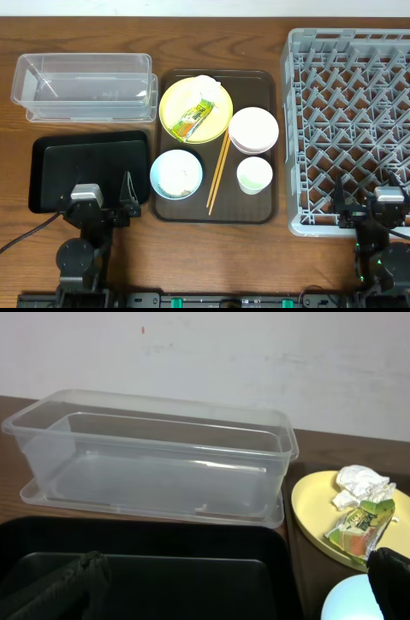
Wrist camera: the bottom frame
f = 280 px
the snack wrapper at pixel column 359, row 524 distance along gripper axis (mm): 209
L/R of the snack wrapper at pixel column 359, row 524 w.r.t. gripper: right
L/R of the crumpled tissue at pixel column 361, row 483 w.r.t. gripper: right
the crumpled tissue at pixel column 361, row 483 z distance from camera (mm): 393
